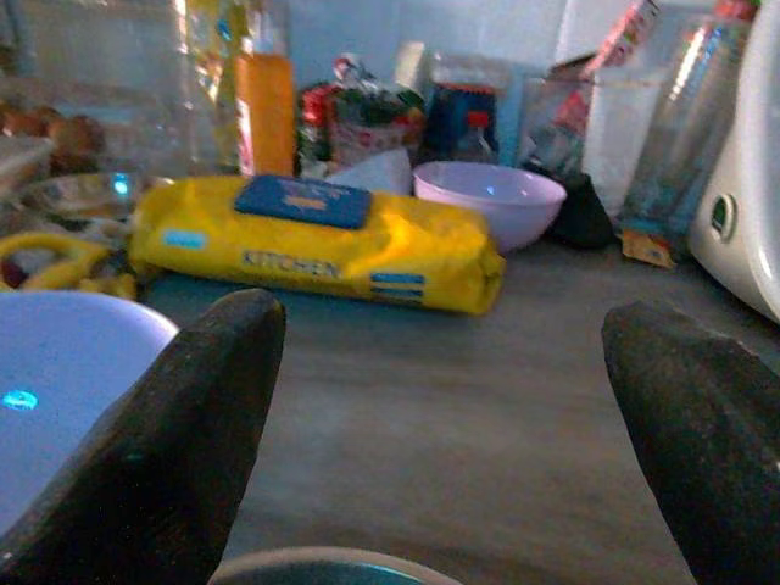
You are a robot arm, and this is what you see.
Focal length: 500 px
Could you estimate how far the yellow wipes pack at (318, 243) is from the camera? 0.315 m.
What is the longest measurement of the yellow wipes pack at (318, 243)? It comes to about 0.244 m.
